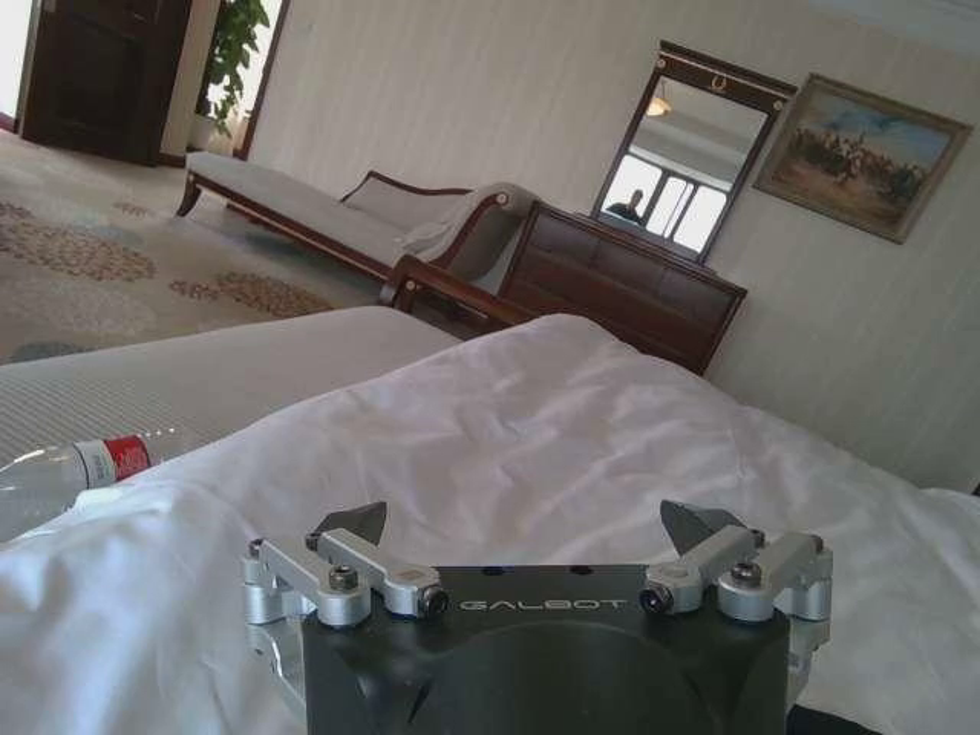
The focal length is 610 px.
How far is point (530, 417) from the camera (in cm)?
77.1
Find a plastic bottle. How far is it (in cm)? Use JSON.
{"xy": [42, 483], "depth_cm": 53.4}
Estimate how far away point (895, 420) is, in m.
3.163
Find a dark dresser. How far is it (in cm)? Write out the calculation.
Location: (662, 302)
Endpoints: (517, 248), (726, 326)
Apparent size = √((726 - 517)² + (326 - 248)²) = 223 px
Actual size ≈ 110.4 cm
Depth = focal length · actual size / apparent size = 610 · 110.4 / 223 = 302.0 cm
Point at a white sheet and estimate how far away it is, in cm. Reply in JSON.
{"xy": [529, 444], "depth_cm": 69.5}
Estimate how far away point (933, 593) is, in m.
0.788
